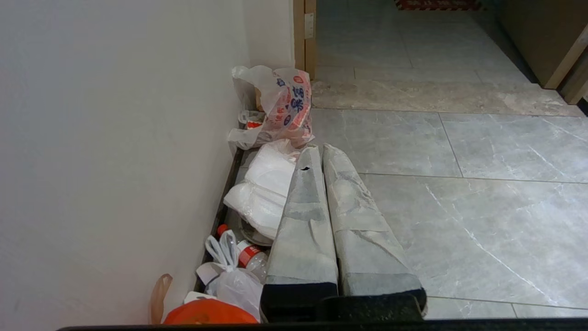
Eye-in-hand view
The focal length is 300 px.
How far back from the lens is the red label at (248,254)?
Roughly 76.7cm.
Taking depth into account, what's the distance between pixel (202,238) and the red label at (248,254)?
Roughly 12.6cm.
Guess how far pixel (206,231) is from the lens.
Roughly 80.2cm.
is pixel (202,238) nearer to camera compared to pixel (448,89)
True or false?
True.
